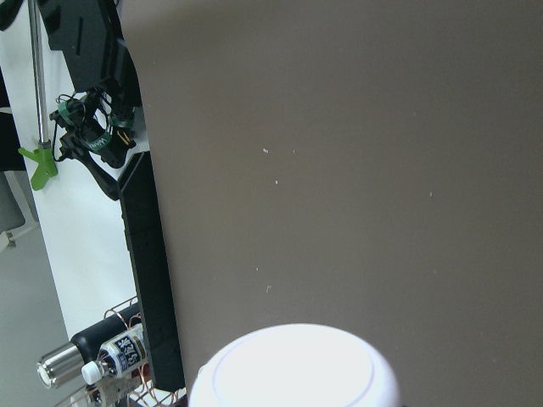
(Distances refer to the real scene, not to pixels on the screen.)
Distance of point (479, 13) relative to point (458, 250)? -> Close to 7.2 inches.
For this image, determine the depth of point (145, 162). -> It's 21.8 inches away.
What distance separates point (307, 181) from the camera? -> Estimated at 16.0 inches.
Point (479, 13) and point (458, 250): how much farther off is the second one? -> Looks like 2.1 inches.
